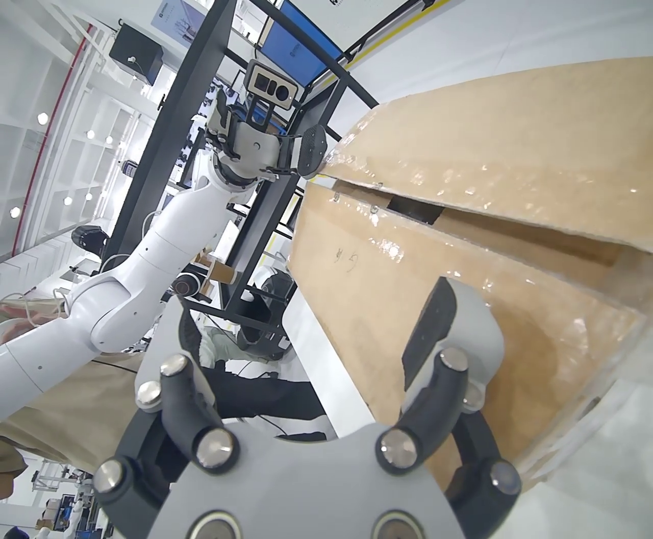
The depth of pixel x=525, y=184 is 11.4 cm.
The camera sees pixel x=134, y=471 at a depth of 6.1 cm.
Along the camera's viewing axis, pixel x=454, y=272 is 12.6 cm out.
